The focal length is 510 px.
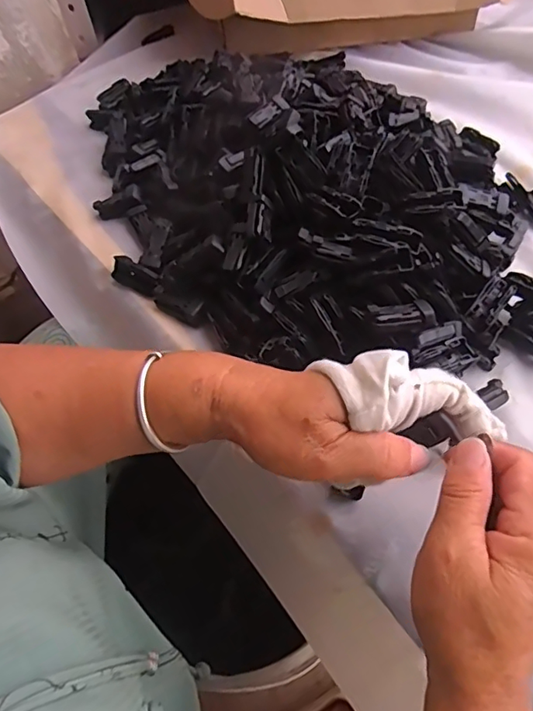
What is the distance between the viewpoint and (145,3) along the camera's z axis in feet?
2.350

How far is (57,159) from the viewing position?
0.553m

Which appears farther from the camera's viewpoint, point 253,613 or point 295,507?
point 253,613

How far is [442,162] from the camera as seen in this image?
428mm

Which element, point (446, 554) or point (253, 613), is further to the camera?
point (253, 613)

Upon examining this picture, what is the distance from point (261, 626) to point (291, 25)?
630 millimetres

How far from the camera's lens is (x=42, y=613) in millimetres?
243

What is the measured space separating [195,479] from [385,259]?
22.0 centimetres

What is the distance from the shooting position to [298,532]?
34.3 centimetres

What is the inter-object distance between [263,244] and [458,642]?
29.5 centimetres

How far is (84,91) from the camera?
0.610 metres

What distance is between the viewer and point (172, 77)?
1.855ft

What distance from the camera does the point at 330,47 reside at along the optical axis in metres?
0.617

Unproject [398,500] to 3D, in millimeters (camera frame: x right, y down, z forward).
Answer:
(86, 94, 326)

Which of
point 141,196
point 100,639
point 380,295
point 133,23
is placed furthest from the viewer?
point 133,23

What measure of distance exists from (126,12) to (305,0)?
11.49 inches

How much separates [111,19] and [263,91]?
1.161 ft

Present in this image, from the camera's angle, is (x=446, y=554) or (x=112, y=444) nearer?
(x=446, y=554)

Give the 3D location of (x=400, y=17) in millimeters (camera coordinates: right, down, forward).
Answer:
(158, -391, 584)

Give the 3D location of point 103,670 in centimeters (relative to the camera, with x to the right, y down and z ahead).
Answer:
(-8.0, 15.8, 26.1)

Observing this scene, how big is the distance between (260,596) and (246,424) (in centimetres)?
28.3

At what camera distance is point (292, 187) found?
1.368 ft

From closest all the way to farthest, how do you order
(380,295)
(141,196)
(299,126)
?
(380,295), (299,126), (141,196)
